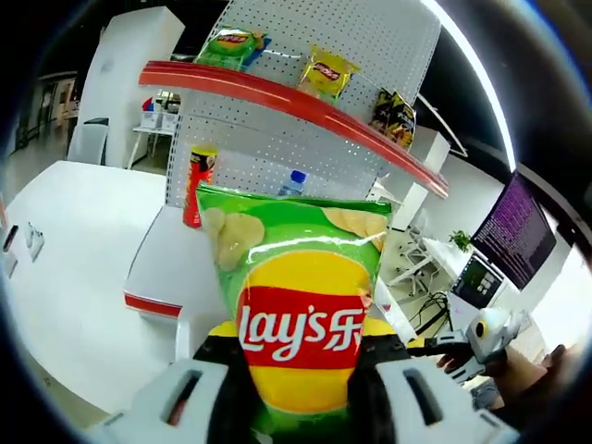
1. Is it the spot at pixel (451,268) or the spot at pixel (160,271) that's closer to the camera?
the spot at pixel (160,271)
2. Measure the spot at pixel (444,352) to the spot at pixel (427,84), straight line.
~12.2 ft
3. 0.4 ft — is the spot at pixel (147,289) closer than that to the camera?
no
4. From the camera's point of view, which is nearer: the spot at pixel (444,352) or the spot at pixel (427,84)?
the spot at pixel (444,352)
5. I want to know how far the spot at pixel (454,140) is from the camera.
~10.6 ft
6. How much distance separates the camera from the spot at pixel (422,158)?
~11.5 ft
